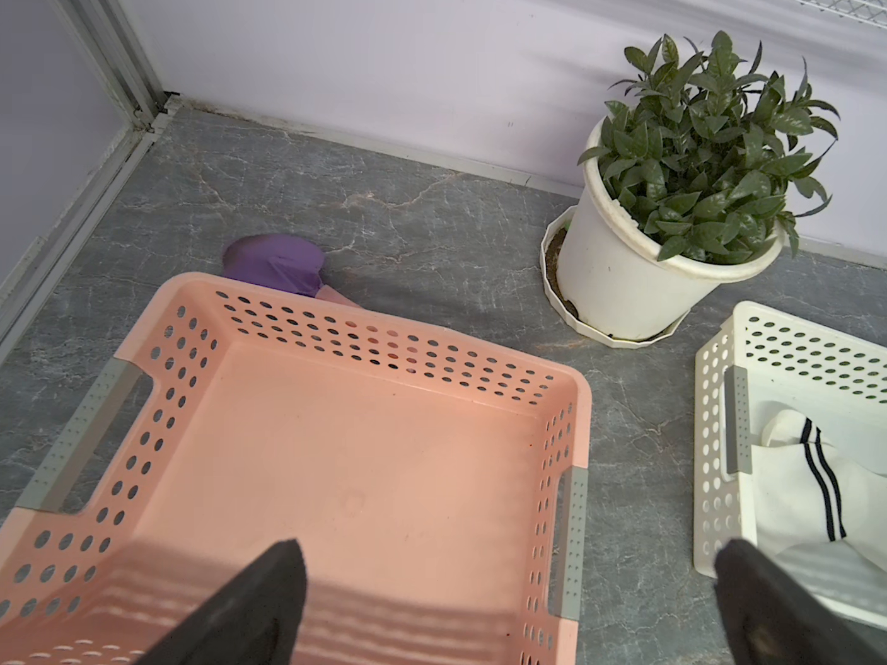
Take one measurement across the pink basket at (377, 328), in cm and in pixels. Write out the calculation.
True size ≈ 30.6 cm
Edges: (27, 483), (585, 518)
Apparent size = √((585 − 27)² + (518 − 483)²) = 559 px
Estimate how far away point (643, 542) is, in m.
0.35
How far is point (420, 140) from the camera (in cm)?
50.2
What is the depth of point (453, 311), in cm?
40.9
